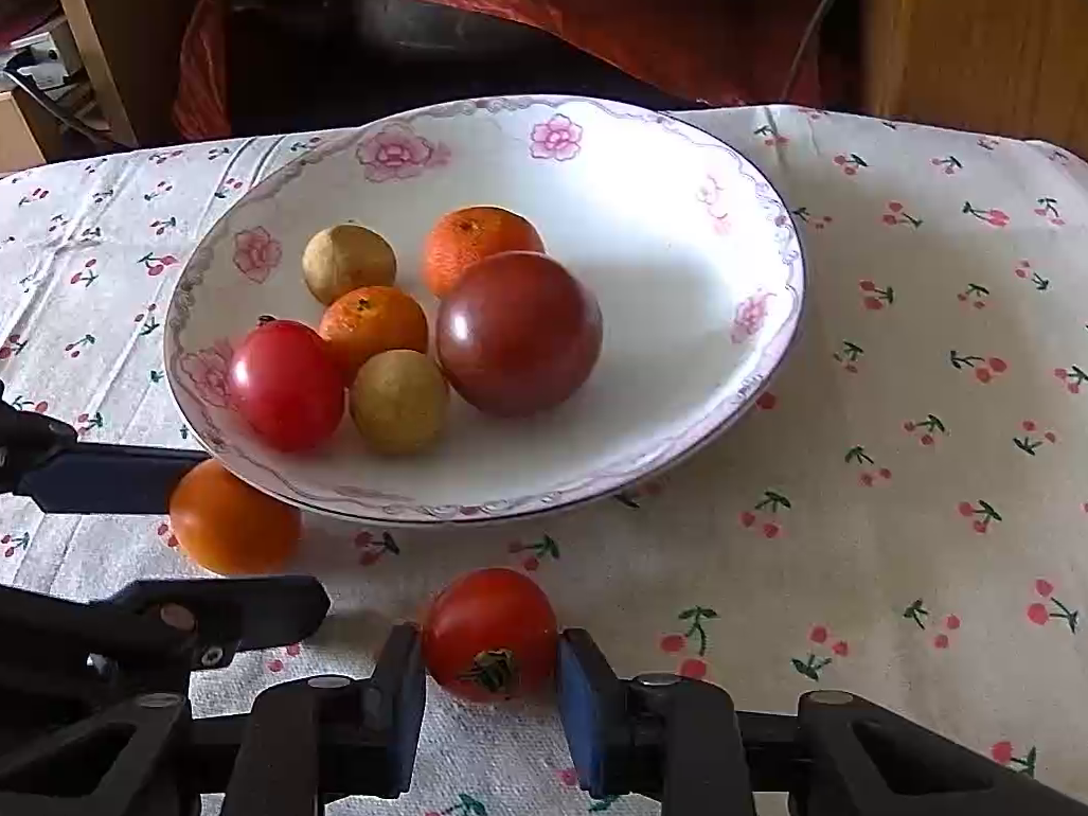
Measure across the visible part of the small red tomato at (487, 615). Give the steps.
Actual size ≈ 2.4 cm
Edge pixels: (483, 569), (495, 701)
Apparent size = √((495 - 483)² + (701 - 569)²) = 133 px
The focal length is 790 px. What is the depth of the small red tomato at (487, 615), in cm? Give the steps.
Depth = focal length × actual size / apparent size = 790 × 2.4 / 133 = 14.3 cm
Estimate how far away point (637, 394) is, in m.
0.205
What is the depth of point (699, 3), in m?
0.366
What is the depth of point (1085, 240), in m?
0.222
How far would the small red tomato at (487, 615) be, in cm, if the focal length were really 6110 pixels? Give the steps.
Depth = focal length × actual size / apparent size = 6110 × 2.4 / 133 = 110.3 cm
